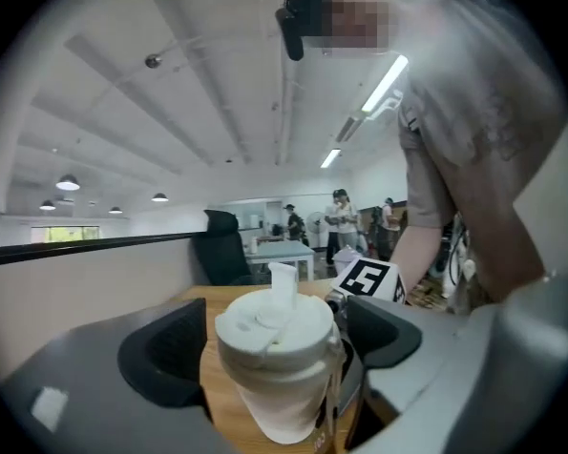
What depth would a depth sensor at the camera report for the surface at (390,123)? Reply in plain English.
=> Its depth is about 2.62m.
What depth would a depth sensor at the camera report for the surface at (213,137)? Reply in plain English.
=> Its depth is about 3.81m.
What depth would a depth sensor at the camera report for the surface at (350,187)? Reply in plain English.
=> Its depth is about 5.64m.
